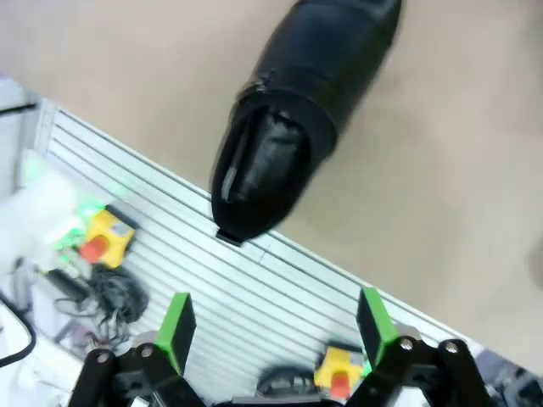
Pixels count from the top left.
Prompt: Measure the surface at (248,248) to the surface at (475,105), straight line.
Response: The segment joining the surface at (248,248) and the surface at (475,105) has a length of 15.4 inches.

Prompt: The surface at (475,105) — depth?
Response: Measured from the camera, the surface at (475,105) is 9.5 inches away.

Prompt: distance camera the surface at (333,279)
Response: The camera depth at the surface at (333,279) is 19.7 inches.

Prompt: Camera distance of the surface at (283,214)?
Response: The camera sees the surface at (283,214) at a depth of 8.8 inches.

